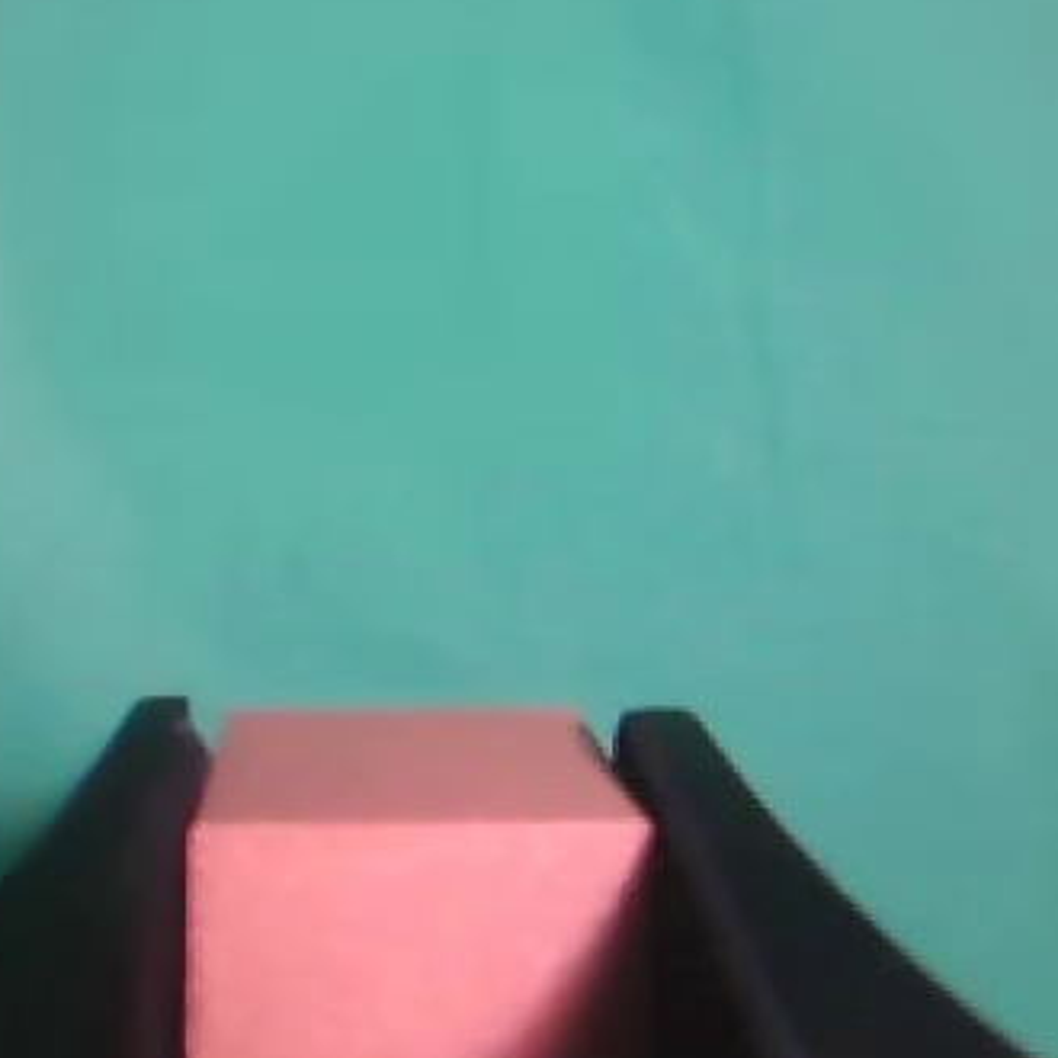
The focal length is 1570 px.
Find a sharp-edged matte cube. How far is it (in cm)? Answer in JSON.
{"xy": [418, 989], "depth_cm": 9.8}
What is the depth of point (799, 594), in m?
0.203
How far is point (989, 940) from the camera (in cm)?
20.5
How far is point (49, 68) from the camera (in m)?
0.196
